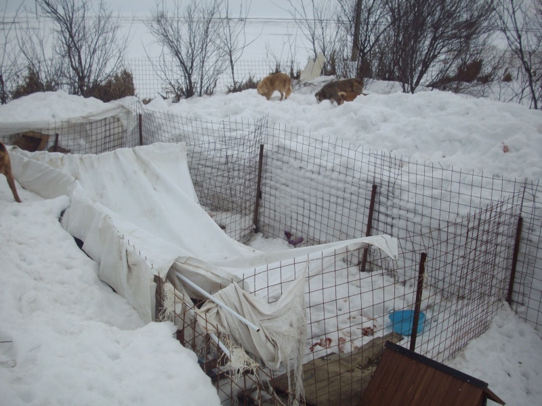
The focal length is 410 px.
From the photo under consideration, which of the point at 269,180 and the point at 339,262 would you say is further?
the point at 269,180

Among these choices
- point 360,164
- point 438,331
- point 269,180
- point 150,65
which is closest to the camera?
point 438,331

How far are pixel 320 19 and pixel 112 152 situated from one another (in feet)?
33.1

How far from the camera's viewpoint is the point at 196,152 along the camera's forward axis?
22.3ft

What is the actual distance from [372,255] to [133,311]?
10.6 feet

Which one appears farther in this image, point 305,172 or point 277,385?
point 305,172

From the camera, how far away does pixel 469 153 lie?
5328mm

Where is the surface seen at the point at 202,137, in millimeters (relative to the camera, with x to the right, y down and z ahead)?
(-1183, -1137, 7117)

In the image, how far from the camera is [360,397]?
3449 millimetres

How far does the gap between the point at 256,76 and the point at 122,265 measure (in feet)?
34.7

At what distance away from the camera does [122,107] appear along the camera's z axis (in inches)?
281

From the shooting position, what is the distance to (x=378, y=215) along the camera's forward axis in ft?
17.1

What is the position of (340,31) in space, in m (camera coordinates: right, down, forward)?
(2.09, -5.17, 12.45)

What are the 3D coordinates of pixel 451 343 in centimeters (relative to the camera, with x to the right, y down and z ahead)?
(176, 137, 402)

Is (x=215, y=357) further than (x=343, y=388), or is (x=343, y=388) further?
(x=343, y=388)

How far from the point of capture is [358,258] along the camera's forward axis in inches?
216

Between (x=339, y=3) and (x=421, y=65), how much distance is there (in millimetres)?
3512

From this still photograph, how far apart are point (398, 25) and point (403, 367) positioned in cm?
927

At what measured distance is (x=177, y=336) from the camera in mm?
2855

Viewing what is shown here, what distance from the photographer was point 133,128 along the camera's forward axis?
24.9 ft

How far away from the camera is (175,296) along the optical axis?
9.49 feet

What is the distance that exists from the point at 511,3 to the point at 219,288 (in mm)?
10337

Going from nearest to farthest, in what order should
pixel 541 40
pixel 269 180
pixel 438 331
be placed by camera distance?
pixel 438 331
pixel 269 180
pixel 541 40
